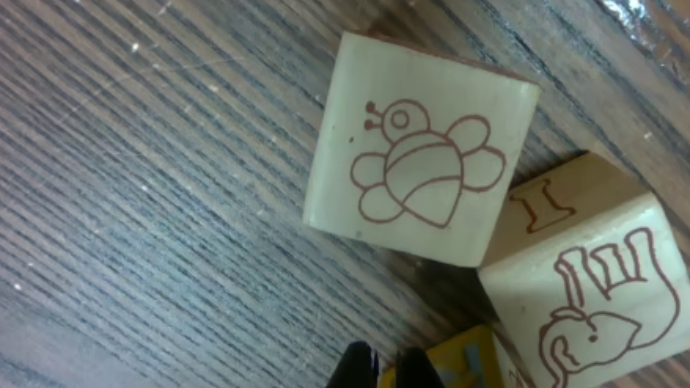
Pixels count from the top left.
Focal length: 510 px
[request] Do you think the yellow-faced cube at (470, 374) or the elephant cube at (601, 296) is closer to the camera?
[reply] That would be the elephant cube.
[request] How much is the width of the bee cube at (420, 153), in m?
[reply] About 0.029m across.
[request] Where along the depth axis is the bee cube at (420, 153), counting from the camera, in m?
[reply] It's 0.076m away.
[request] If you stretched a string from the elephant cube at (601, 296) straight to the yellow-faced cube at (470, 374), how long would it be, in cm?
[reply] Straight line: 3.6cm.
